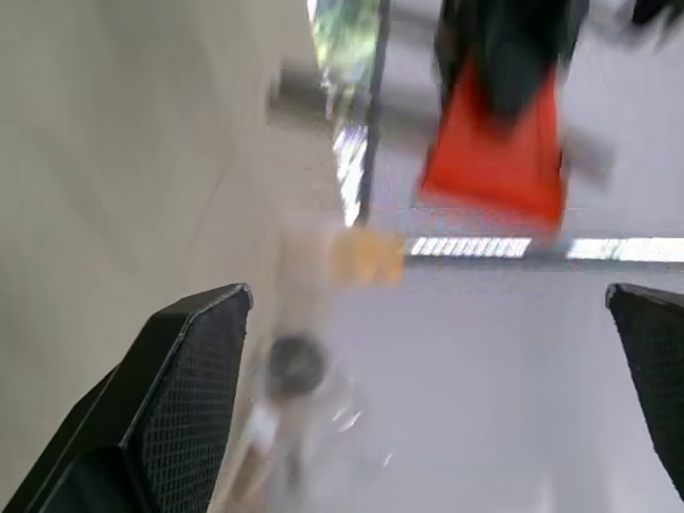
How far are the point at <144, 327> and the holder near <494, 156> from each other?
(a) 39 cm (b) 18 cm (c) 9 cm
c
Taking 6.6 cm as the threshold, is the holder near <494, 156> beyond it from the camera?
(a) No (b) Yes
b
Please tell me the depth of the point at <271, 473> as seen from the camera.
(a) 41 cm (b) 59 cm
a
